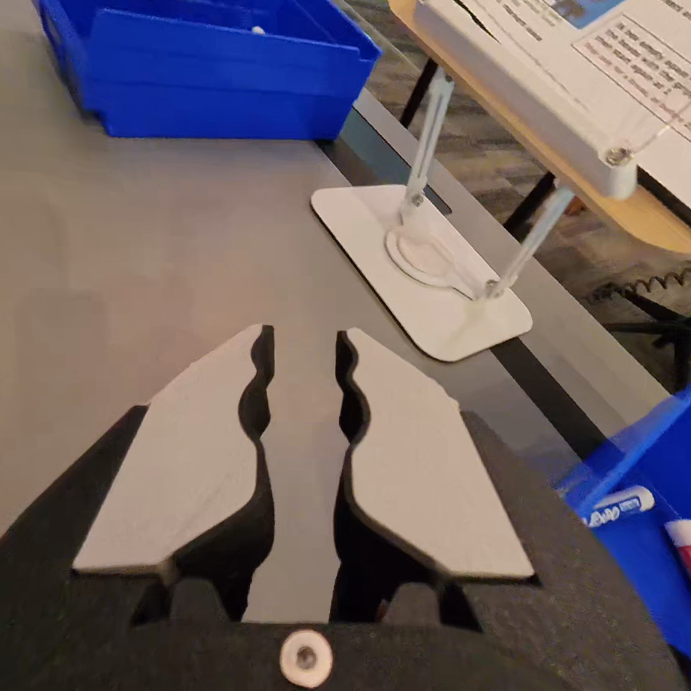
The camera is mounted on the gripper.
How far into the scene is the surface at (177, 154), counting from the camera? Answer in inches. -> 15.8in
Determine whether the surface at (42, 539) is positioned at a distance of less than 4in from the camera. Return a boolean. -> true
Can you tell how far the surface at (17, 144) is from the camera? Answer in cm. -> 32.9cm
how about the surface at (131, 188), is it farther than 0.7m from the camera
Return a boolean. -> false
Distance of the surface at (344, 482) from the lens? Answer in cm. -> 7.5cm
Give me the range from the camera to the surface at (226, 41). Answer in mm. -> 363mm
